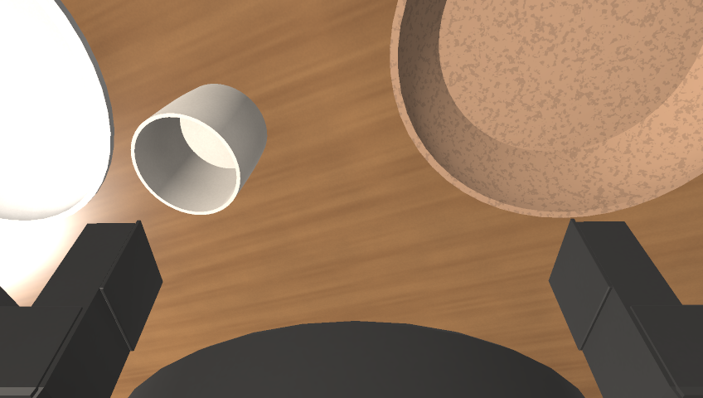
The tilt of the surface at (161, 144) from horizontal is 88°.
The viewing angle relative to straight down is 33°.
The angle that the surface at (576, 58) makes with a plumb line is 90°.
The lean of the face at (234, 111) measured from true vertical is 2°.
